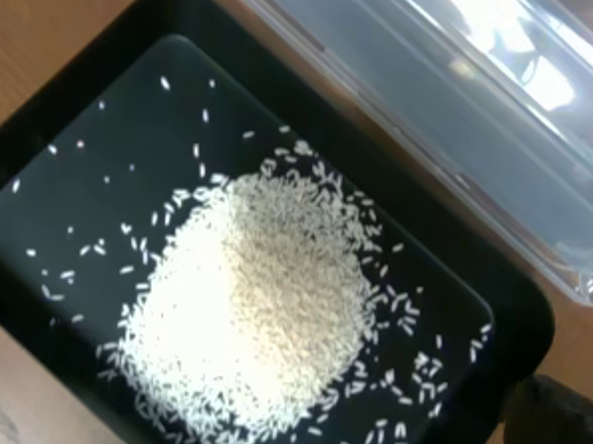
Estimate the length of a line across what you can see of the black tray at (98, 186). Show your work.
Real size ~ 20.1 cm
Opposite edges: (115, 431), (371, 142)
Apparent size = sqrt((371 - 115)**2 + (431 - 142)**2) = 386 px
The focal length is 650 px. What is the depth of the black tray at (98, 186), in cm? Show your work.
Distance = focal length * real size / apparent size = 650 * 20.1 / 386 = 33.8 cm
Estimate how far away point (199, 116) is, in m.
0.361
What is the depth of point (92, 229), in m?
0.339
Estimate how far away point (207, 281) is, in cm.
34.0
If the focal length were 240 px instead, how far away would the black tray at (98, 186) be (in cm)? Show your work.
Distance = focal length * real size / apparent size = 240 * 20.1 / 386 = 12.5 cm
